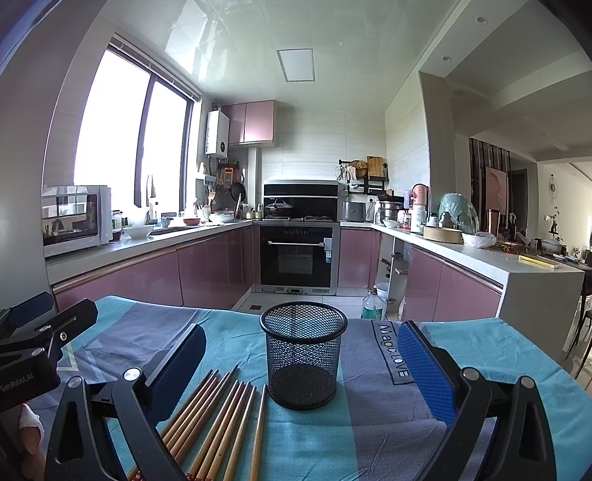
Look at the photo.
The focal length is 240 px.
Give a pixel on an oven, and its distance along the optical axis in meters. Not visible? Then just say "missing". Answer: 297,259, 2.48 meters
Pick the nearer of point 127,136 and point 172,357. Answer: Point 172,357.
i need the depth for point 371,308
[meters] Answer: 1.70 meters.
